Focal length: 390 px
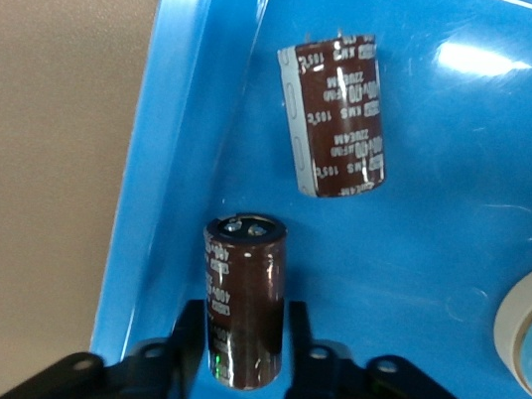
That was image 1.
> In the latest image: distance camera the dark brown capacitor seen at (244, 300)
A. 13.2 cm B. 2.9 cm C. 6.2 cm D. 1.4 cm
A. 13.2 cm
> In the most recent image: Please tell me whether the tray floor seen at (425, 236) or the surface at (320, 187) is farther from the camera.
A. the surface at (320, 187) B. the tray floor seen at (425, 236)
B. the tray floor seen at (425, 236)
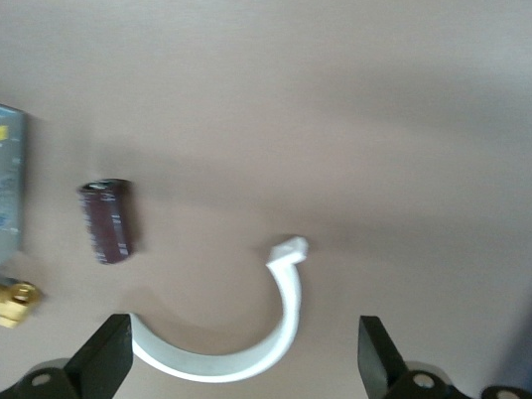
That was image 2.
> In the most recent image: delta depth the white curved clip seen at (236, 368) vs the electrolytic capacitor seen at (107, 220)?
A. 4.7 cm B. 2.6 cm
A. 4.7 cm
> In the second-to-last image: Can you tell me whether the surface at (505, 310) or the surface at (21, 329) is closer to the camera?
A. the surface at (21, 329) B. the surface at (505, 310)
B. the surface at (505, 310)
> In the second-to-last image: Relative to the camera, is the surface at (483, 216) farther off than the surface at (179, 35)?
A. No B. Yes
B. Yes
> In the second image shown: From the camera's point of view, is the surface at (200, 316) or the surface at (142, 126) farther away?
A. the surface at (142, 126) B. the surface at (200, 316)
B. the surface at (200, 316)
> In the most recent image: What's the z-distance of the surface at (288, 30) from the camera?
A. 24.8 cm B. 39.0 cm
A. 24.8 cm
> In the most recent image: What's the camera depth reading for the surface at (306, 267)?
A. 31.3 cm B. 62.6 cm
A. 31.3 cm
